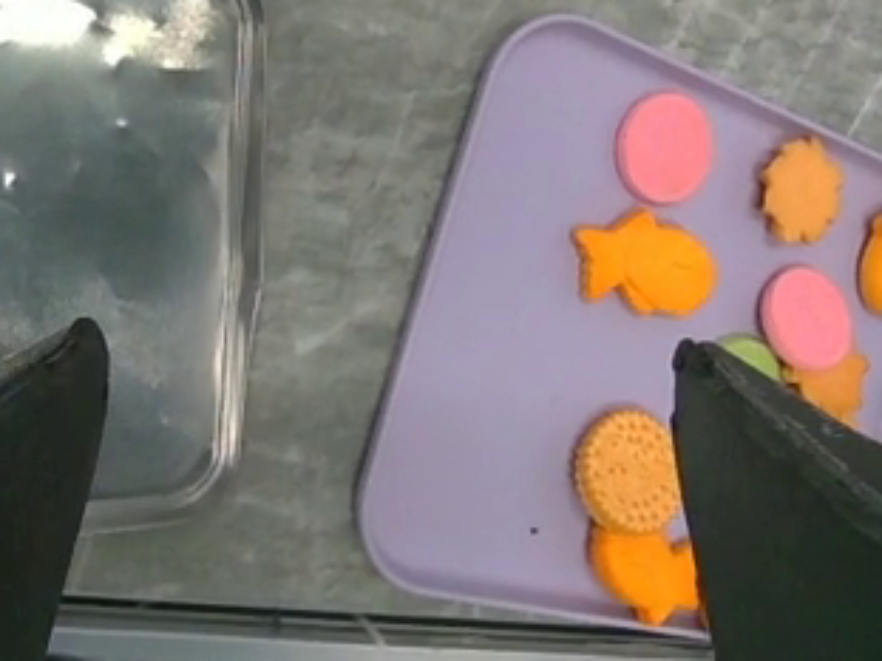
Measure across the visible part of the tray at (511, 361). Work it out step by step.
Actual size: about 22.5 cm
Edge pixels: (478, 599), (717, 81)
Size in the image = sqrt((717 - 478)^2 + (599 - 81)^2) = 570 px
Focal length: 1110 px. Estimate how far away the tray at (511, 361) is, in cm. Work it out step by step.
Distance = focal length * actual size / size in the image = 1110 * 22.5 / 570 = 43.8 cm
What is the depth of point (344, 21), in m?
0.386
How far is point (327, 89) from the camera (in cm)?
38.5
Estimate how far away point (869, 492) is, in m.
0.092
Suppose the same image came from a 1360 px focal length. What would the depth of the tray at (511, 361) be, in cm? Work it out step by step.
Distance = focal length * actual size / size in the image = 1360 * 22.5 / 570 = 53.7 cm
